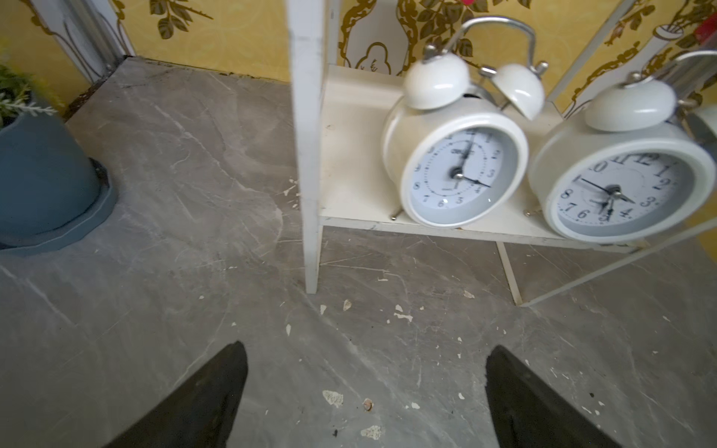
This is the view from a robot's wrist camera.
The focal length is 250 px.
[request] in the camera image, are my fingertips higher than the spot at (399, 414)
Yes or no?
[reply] yes
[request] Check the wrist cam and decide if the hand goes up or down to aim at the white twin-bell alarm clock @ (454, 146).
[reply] up
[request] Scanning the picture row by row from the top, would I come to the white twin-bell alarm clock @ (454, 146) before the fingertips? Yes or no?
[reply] yes
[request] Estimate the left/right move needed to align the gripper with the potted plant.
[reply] left 13.5 in
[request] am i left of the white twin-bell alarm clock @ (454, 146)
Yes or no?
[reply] yes
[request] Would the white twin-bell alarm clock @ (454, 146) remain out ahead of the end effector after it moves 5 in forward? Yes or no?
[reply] no
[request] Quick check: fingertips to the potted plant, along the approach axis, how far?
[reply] 7.8 in
